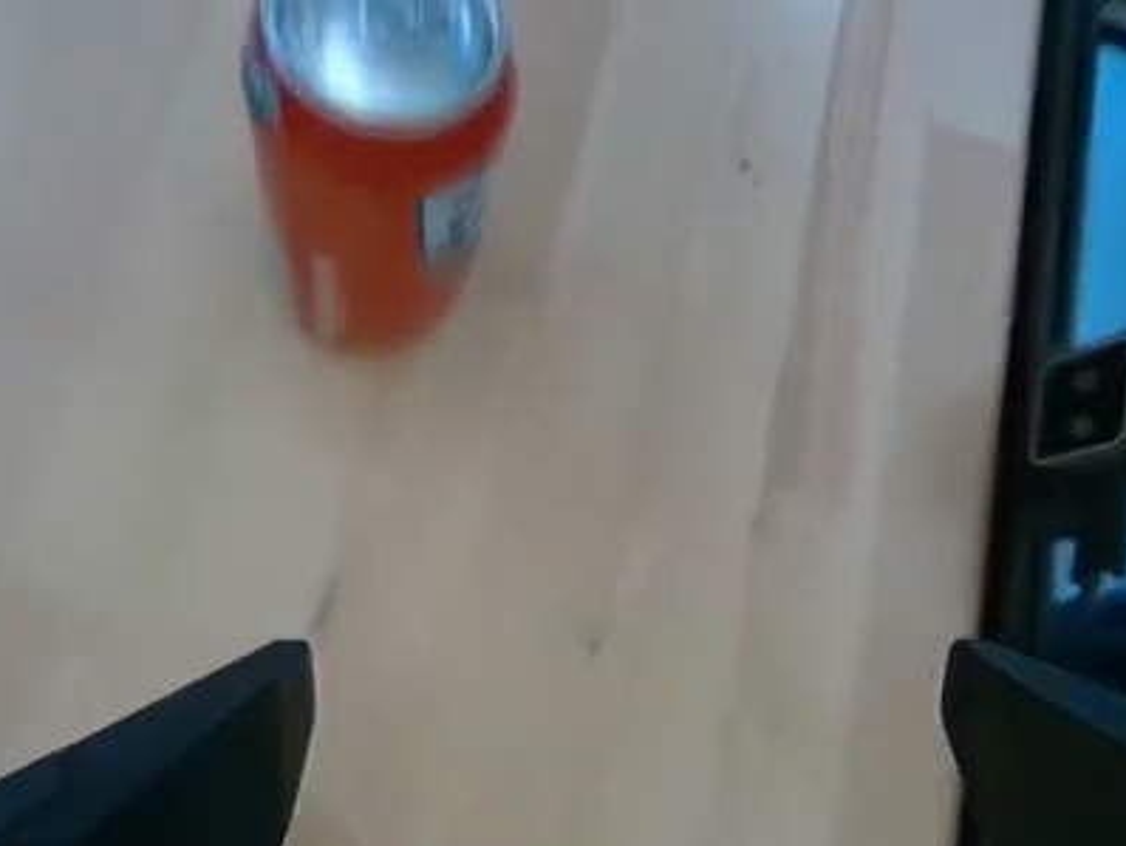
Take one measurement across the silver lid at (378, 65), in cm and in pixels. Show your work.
True size ≈ 5.1 cm
Opposite edges: (275, 65), (505, 65)
Size in the image = 505 − 275 = 230 px
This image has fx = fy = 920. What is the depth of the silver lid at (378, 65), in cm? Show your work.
Depth = focal length × true size ÷ size in the image = 920 × 5.1 ÷ 230 = 20.4 cm
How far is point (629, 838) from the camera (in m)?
0.30
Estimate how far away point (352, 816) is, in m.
0.28
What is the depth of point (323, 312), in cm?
28.6
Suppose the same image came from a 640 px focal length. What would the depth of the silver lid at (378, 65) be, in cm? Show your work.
Depth = focal length × true size ÷ size in the image = 640 × 5.1 ÷ 230 = 14.2 cm
